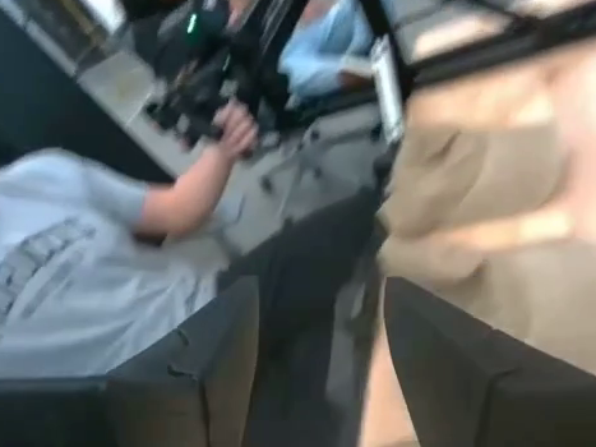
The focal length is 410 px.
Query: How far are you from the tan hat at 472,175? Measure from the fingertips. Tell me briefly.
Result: approx 42.4cm
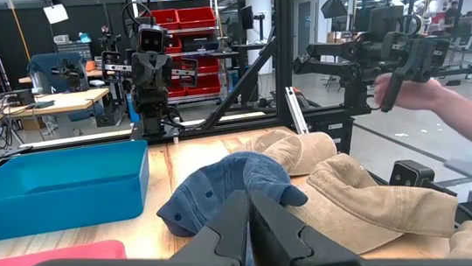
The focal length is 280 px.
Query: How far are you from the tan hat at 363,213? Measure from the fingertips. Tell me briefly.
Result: approx 28.0cm
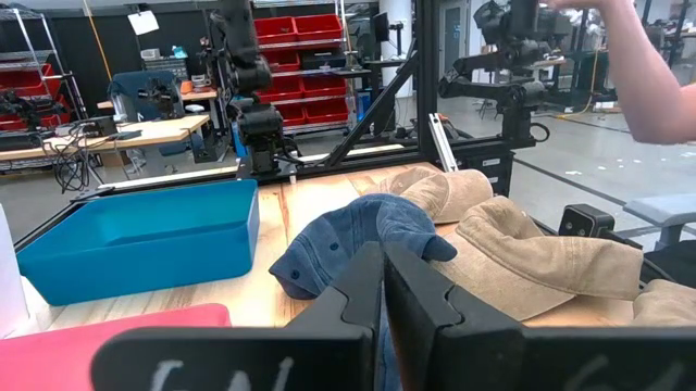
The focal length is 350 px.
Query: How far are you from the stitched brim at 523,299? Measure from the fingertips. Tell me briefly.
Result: approx 27.7cm
